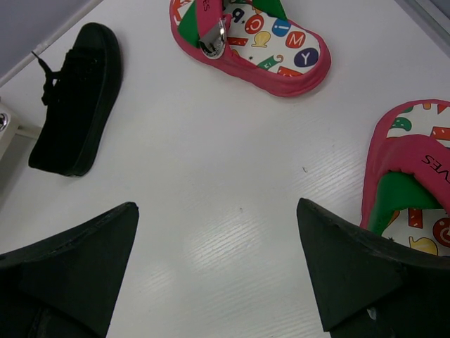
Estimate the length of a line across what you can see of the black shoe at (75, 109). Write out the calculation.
Real size ≈ 23.9 cm
Opposite edges: (70, 176), (83, 26)
Apparent size = √((83 − 70)² + (176 − 26)²) = 151 px
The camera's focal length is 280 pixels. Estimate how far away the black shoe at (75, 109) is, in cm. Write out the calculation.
Distance = focal length × real size ÷ apparent size = 280 × 23.9 ÷ 151 = 44.3 cm
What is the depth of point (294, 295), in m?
0.308
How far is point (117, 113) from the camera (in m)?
0.443
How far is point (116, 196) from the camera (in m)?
0.415
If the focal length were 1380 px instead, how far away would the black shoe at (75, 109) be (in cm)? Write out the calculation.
Distance = focal length × real size ÷ apparent size = 1380 × 23.9 ÷ 151 = 218.4 cm
